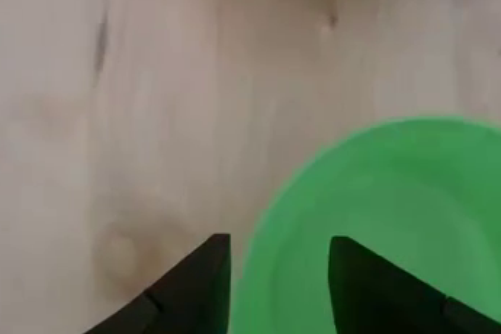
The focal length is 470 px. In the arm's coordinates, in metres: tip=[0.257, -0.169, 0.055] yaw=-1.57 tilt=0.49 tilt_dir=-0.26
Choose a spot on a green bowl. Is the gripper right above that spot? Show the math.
Green bowl: pixel (432, 188)
Where the gripper would land: (243, 247)
Error right in the image ≈ 0.070 m
Error up in the image ≈ 0.021 m
Image right, in the arm's axes = (cos(yaw), sin(yaw)) = (cos(-1.57), sin(-1.57)) = (0.001, -1.000)
Image up, in the arm's axes = (-sin(yaw), cos(yaw)) = (1.000, 0.001)
Move = error right × image right + error up × image up = 0.070 × (0.001, -1.000) + 0.021 × (1.000, 0.001) = (0.021, -0.070) m
Goal = tip + move = (0.257, -0.169) + (0.021, -0.070) = (0.278, -0.239) m
Length of the move = √(0.021² + (-0.070)²) = 0.073 m
Lined up (within 0.02 m)? 0.073 ≥ 0.02, so no
